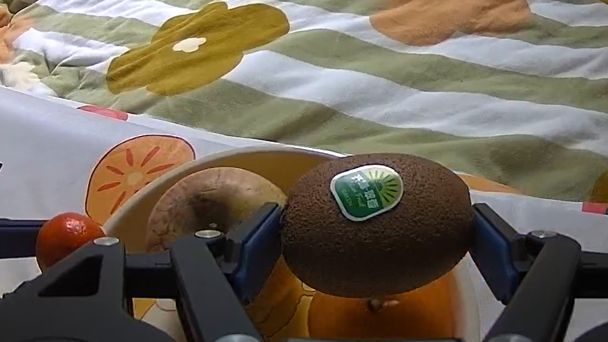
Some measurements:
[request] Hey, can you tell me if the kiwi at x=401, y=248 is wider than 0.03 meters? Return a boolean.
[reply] true
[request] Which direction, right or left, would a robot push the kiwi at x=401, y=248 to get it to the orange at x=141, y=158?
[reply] left
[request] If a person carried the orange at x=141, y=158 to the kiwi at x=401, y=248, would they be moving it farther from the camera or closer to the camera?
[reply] closer
